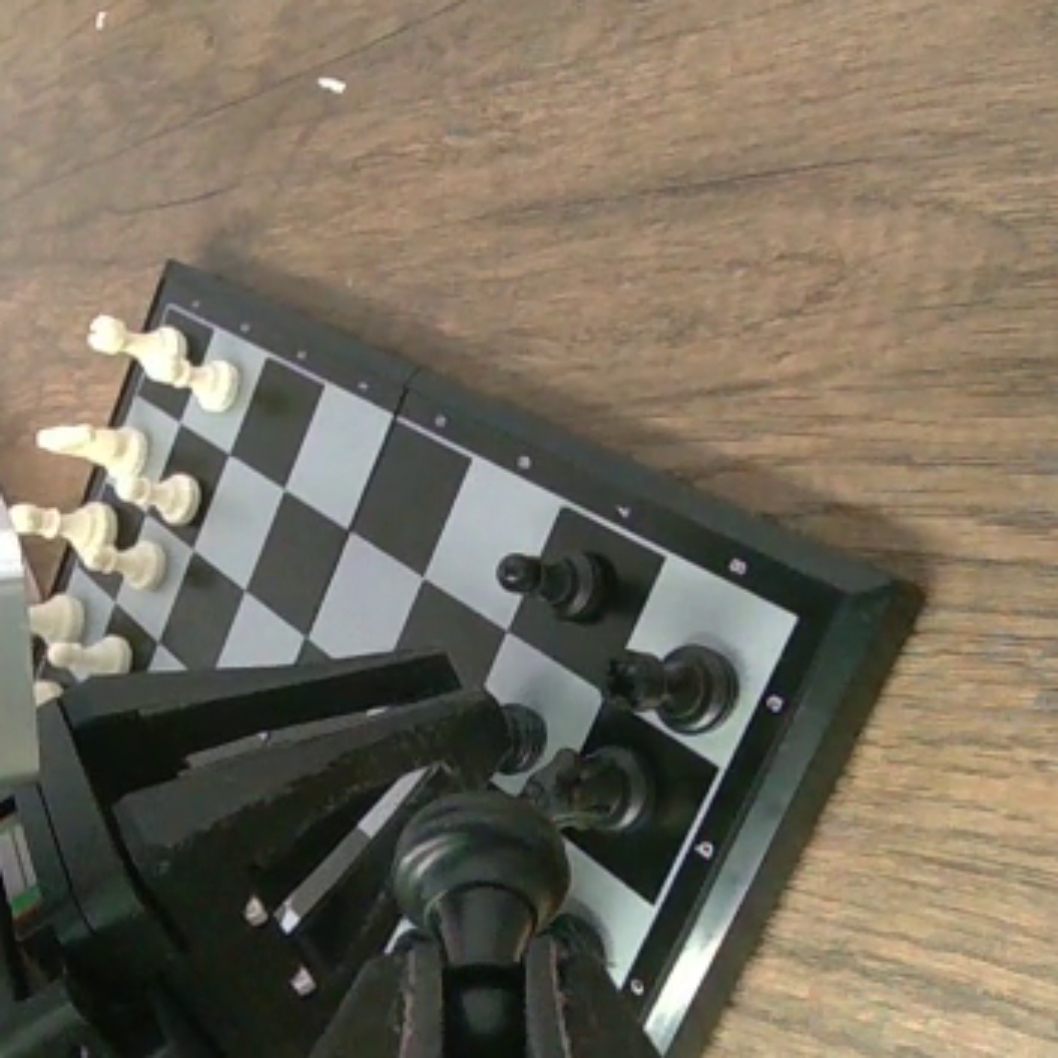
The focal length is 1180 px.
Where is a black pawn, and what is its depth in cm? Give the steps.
Position in the image: (686, 683)
Edges: (656, 713), (692, 644)
Span in pixels = √((692 − 656)² + (713 − 644)²) = 78 px
Real span ≈ 1.6 cm
Distance from the camera = focal length × real span ÷ span in pixels = 1180 × 1.6 ÷ 78 = 24.2 cm
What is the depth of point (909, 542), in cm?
22.3
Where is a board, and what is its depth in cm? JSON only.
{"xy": [371, 488], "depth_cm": 30.8}
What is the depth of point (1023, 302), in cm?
21.5
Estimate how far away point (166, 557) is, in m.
0.369
